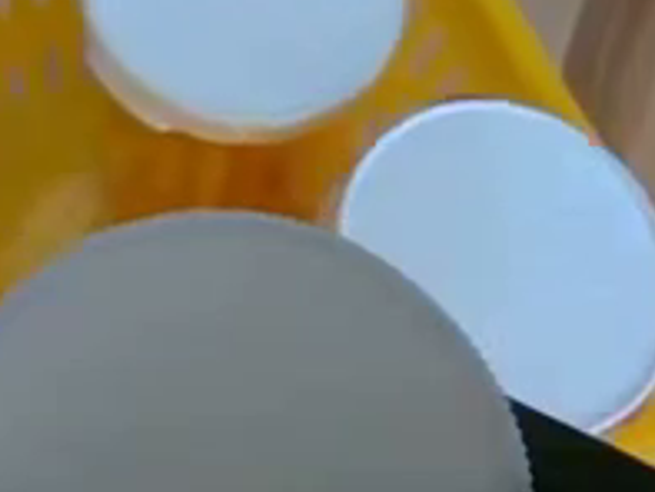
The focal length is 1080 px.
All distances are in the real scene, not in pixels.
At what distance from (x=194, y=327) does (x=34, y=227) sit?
12.6 cm

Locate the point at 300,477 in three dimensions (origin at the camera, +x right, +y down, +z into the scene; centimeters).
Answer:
(-0.2, 1.7, 7.9)

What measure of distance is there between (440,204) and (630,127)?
0.343ft

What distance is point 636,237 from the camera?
0.477ft

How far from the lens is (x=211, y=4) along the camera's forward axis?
14.8 cm

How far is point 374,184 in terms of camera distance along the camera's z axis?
14.1 centimetres

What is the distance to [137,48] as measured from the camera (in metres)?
0.143

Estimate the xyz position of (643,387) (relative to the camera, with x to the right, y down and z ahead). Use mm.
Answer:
(36, 17, 140)

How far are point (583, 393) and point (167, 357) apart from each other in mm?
72

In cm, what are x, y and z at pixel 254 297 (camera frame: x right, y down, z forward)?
(-0.6, 0.4, 8.2)

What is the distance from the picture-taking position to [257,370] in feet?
0.264

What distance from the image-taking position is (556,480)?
83 mm

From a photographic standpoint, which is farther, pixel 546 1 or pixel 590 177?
pixel 546 1

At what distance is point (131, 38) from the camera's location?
14.3 cm

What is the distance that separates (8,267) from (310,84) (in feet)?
0.255

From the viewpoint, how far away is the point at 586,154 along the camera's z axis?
0.148 meters

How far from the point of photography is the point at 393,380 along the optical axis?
82 mm

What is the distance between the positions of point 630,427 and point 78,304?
93mm

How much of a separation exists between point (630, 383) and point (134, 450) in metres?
0.079
